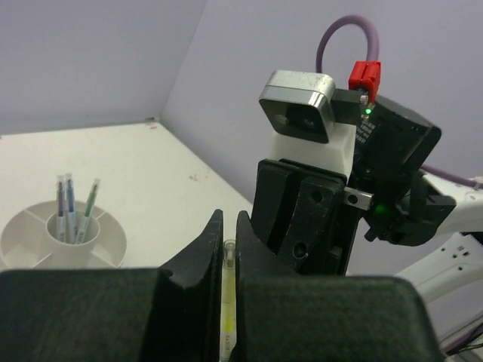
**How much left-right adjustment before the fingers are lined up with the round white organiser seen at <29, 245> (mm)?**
left by 278

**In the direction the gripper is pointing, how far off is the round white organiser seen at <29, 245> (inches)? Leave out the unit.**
4.6

